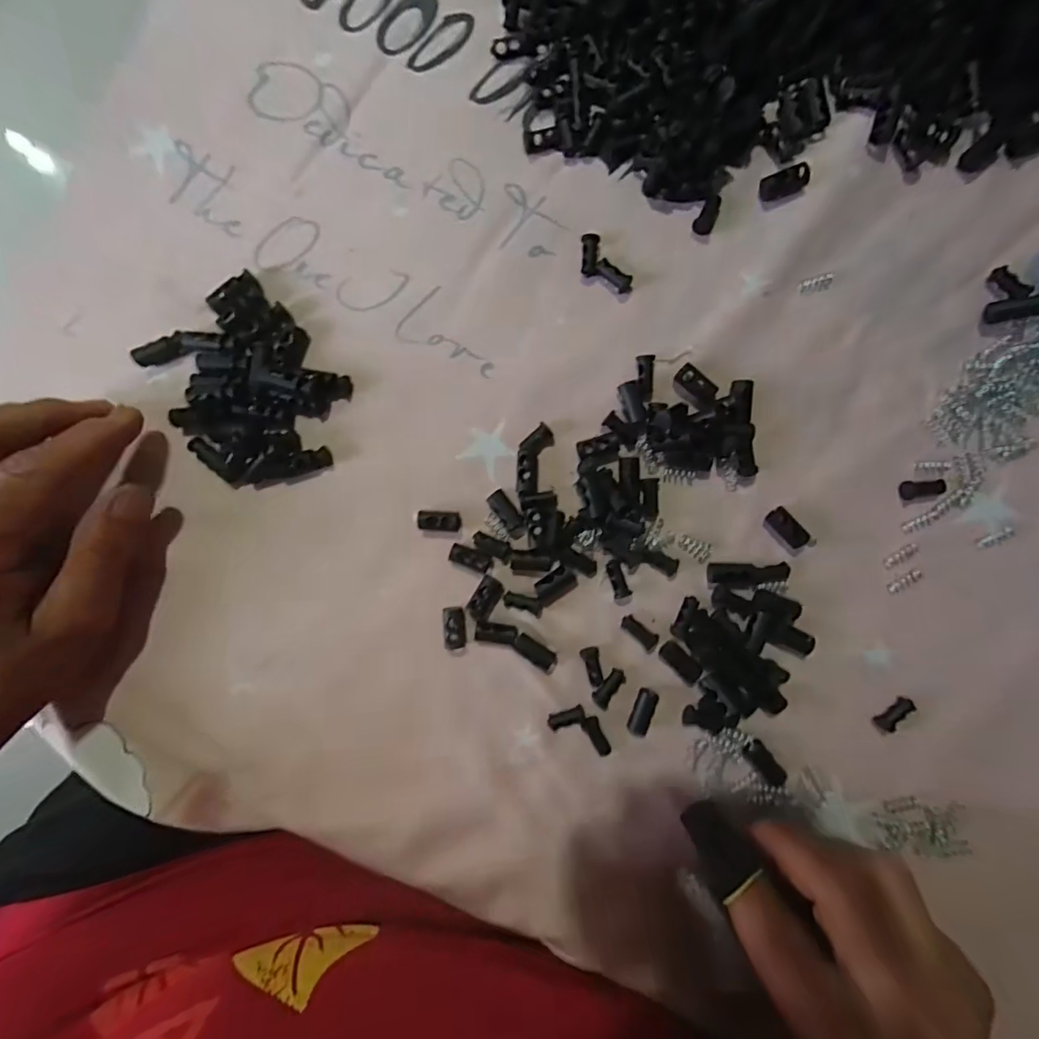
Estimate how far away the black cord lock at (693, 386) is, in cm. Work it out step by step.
Opposite edges: (676, 373), (714, 404)
Actual size ≈ 2.2 cm
Apparent size = √((714 - 676)² + (404 - 373)²) = 49 px
Focal length ≈ 500 px
Depth = focal length · actual size / apparent size = 500 · 2.2 / 49 = 22.4 cm
